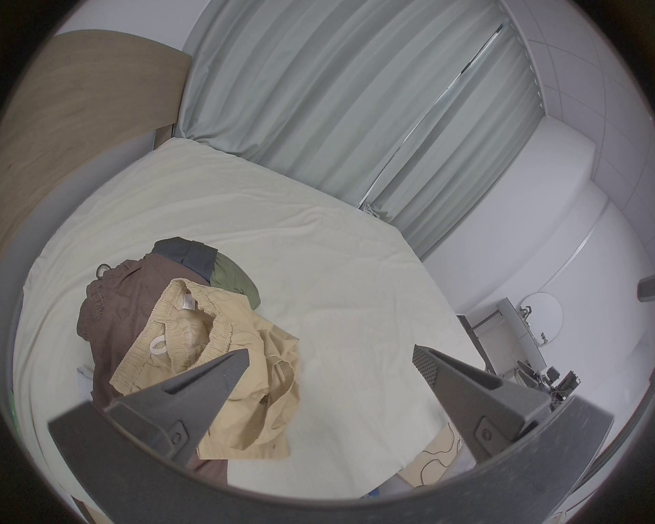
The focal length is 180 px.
the point at 462,302 depth from viewpoint ... 1.9m
direct distance the point at 383,209–the point at 462,302 ... 1.6m
distance from camera to the point at 490,253 ... 1.6m
the point at 383,209 distance to camera ... 1.5m
greater camera distance (the point at 353,420, the point at 346,180) ... the point at 346,180
lens-to-point at 204,157 distance ... 0.7m
the point at 436,281 depth estimate ... 2.1m
